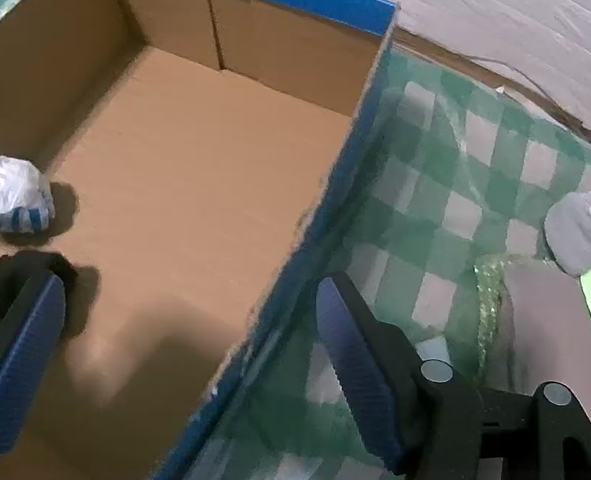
larger camera distance the surface at [70, 411] or the surface at [546, 4]: surface at [546, 4]
camera-to-surface at [119, 88] distance (centimeters): 32.6
camera depth of the surface at [334, 116] (centimeters): 32.0
camera depth of the surface at [462, 201] (centimeters): 31.7
range to the surface at [75, 155] (centimeters): 30.4
